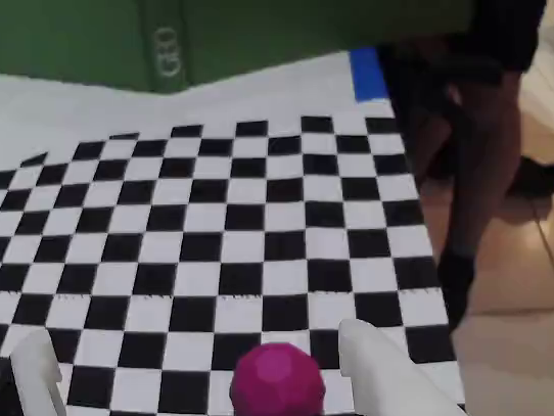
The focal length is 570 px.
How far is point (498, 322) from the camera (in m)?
1.17
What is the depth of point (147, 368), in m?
0.22
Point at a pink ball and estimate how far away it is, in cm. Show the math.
Position in the image: (278, 387)
Opposite edges: (230, 390), (324, 390)
Size in the image = 324 - 230 = 94 px
Actual size ~ 3.2 cm
Distance from the camera = focal length * actual size / size in the image = 570 * 3.2 / 94 = 19.4 cm
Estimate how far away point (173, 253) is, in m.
0.27
